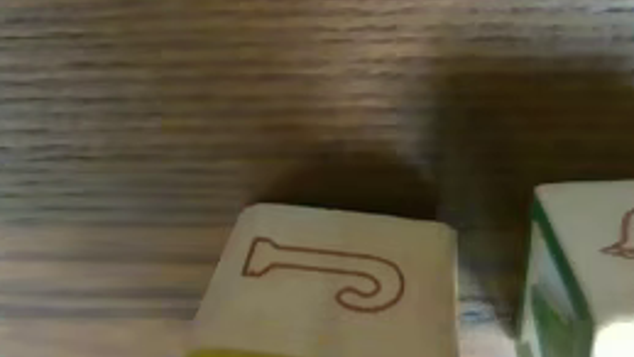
Can you estimate how far the spot at pixel x=37, y=245 is from the spot at pixel x=341, y=94?
A: 9.2 cm
B: 17.0 cm
C: 5.0 cm
Answer:
C
The spot at pixel x=18, y=18 and the spot at pixel x=334, y=191: distance?
A: 3.1 cm
B: 2.1 cm
C: 4.8 cm
D: 7.2 cm
Answer:
C
Camera distance of the spot at pixel x=172, y=182?
A: 11.1 cm
B: 18.5 cm
Answer:
A
Please estimate how far the spot at pixel x=223, y=326 lies from the spot at pixel x=172, y=182. I need it in cm.
Answer:
2.9 cm.
In this photo, does the spot at pixel x=341, y=94 lie less than 20 cm from the point the shot was taken from?
A: Yes
B: No
Answer:
A
Report the depth value at the spot at pixel x=18, y=18.
A: 9.9 cm
B: 4.7 cm
C: 2.2 cm
D: 1.0 cm
Answer:
A
Along the viewing direction, how far away is the spot at pixel x=55, y=128?
A: 10.7 cm
B: 3.1 cm
C: 5.7 cm
Answer:
A
